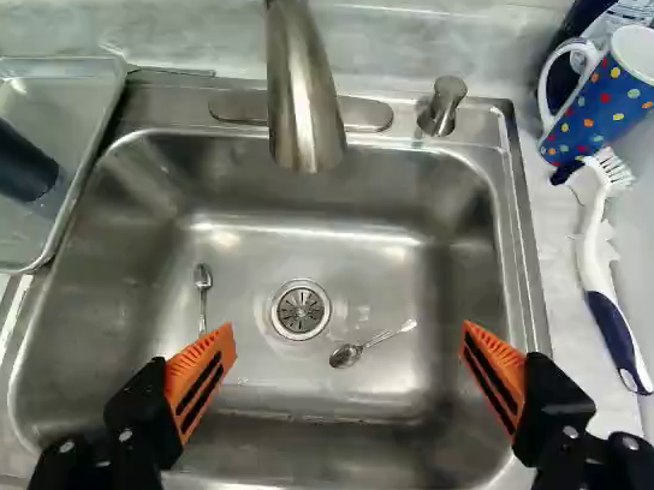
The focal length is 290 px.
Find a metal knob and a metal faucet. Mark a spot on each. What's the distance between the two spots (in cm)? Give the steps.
Metal knob: pixel (443, 105), depth ≈ 37.1 cm
Metal faucet: pixel (304, 97), depth ≈ 17.1 cm
Gap across the image ≈ 18.4 cm
Depth gap = 37.1 − 17.1 = 20.0 cm
Straight-line distance = √(gap across the image² + depth gap²) = √(18.4² + 20.0²) = 27.2 cm
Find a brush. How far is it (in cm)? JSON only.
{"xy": [599, 274], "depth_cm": 33.1}
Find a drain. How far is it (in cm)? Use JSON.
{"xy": [301, 310], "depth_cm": 54.2}
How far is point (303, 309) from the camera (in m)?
0.542
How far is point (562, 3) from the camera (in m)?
0.358
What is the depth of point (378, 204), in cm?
52.9
